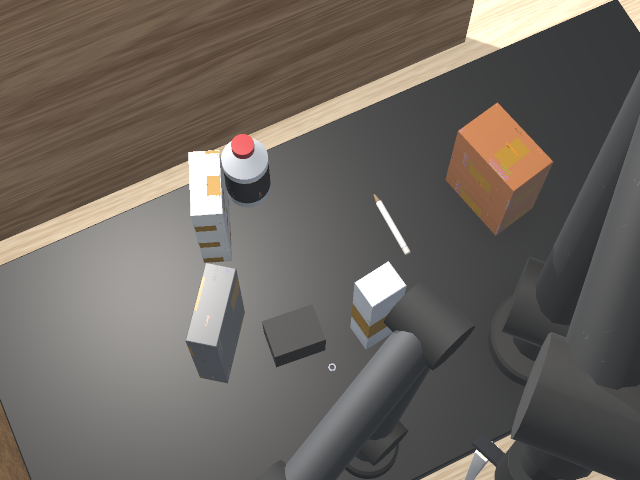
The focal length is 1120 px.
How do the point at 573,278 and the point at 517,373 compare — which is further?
the point at 517,373

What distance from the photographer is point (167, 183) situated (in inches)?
89.35

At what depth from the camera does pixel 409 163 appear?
1588 mm

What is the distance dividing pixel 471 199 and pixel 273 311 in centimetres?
31.3

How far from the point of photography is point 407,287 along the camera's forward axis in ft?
4.99

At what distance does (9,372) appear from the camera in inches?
58.13

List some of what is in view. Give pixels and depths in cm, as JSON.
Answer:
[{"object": "bottle", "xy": [246, 171], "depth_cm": 146.8}, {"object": "box", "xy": [210, 206], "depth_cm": 137.8}]

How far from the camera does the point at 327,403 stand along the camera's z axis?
1462mm

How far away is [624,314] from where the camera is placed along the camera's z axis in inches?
35.60

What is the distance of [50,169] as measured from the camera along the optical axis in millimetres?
2065

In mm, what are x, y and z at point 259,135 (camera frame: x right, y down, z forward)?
(-125, -216, 2309)

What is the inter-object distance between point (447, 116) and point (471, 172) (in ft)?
0.53

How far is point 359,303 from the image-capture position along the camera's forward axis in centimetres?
136.6

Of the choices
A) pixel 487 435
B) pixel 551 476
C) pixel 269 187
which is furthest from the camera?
pixel 269 187

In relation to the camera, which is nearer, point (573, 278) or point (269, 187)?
point (573, 278)

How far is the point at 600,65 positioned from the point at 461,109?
220mm

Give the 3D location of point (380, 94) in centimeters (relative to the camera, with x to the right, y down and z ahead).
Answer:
(12.7, -30.5, 234.4)

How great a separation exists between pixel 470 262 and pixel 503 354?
0.15m
